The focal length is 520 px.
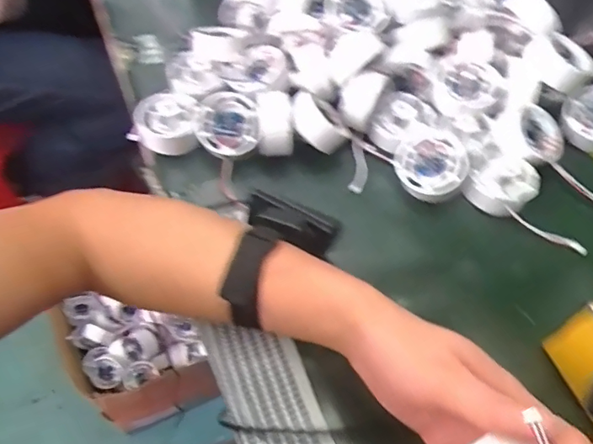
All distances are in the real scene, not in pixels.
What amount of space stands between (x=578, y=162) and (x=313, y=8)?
11.14 inches

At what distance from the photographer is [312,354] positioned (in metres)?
0.380

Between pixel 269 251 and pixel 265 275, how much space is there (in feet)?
0.059

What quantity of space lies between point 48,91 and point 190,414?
2.327ft

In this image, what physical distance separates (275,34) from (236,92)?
0.264 feet

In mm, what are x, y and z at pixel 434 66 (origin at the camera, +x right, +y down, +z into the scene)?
(130, -147, 492)

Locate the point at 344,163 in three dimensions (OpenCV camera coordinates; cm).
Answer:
(4.2, -5.2, 46.1)

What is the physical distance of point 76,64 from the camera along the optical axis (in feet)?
2.827

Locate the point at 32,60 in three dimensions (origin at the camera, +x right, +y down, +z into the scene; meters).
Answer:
(-0.422, -0.258, 0.832)

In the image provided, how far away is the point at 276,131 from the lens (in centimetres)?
44.7

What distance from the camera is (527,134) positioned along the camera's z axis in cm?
46.2

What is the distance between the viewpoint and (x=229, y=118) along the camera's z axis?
46.0cm

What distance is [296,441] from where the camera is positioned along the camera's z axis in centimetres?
34.2

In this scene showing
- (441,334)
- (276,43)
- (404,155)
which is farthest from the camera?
(276,43)

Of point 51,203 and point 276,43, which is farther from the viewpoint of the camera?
point 276,43

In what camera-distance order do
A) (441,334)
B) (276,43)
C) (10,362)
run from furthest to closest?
1. (10,362)
2. (276,43)
3. (441,334)

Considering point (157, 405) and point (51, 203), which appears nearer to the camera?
point (51, 203)

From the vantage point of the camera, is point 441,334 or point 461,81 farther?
point 461,81

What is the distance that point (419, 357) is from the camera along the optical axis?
0.277 metres

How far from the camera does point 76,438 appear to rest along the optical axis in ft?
3.542

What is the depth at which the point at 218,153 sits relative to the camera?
456 mm

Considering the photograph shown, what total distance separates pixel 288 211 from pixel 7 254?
0.616ft

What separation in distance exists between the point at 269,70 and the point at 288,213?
167 mm
